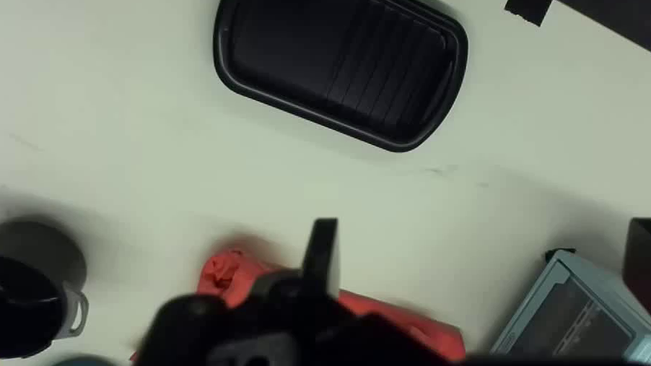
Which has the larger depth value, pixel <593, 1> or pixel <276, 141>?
Pixel <593, 1>
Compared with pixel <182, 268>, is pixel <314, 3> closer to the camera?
Yes
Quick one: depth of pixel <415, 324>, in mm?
674 mm
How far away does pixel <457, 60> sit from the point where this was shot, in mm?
556 mm
